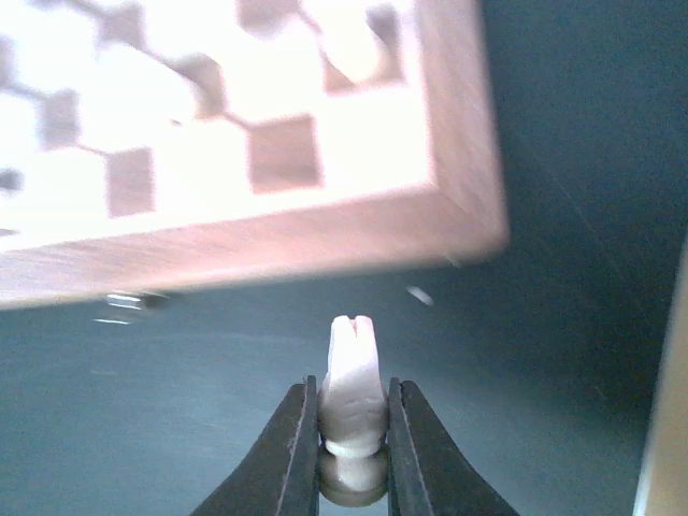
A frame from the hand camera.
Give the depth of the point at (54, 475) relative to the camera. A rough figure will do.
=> 18 cm
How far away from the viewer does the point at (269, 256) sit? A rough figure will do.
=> 14 cm
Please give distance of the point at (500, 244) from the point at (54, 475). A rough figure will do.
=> 20 cm
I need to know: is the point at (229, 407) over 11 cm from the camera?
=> yes
